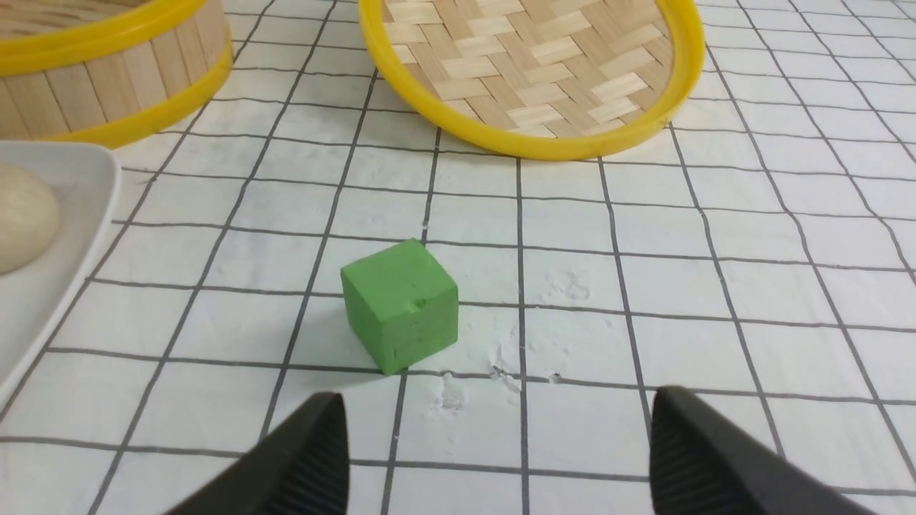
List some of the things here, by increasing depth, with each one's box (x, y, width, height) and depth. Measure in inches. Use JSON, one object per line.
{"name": "green cube", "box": [341, 240, 118, 135], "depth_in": 9.6}
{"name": "beige bun", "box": [0, 163, 60, 111], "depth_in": 10.9}
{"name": "white tray", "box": [0, 142, 121, 266], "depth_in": 12.5}
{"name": "yellow woven bamboo basket", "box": [0, 0, 232, 148], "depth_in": 13.6}
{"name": "yellow woven bamboo basket", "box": [361, 0, 344, 160], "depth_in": 16.6}

